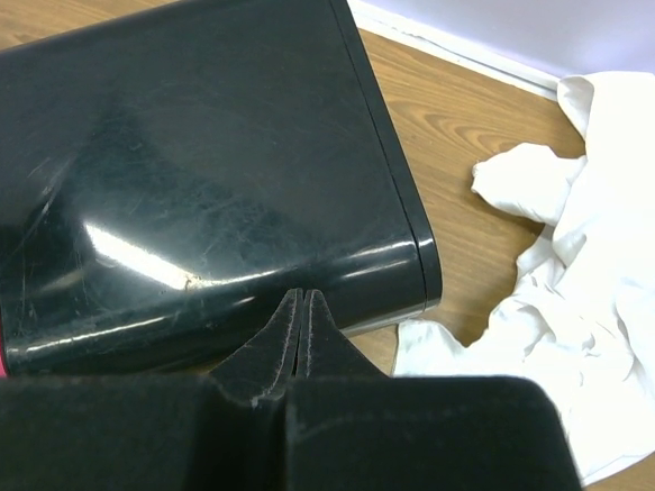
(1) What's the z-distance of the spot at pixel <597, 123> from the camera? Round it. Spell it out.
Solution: Fourteen inches
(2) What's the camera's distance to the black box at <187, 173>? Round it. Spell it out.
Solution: Eight inches
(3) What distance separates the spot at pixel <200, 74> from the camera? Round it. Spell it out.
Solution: Eight inches
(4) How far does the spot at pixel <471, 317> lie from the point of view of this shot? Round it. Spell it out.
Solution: Fourteen inches
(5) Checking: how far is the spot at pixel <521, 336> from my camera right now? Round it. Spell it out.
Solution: Twelve inches
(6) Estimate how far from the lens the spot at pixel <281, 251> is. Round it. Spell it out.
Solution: Seven inches
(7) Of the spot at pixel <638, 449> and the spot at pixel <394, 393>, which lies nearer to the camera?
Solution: The spot at pixel <394, 393>
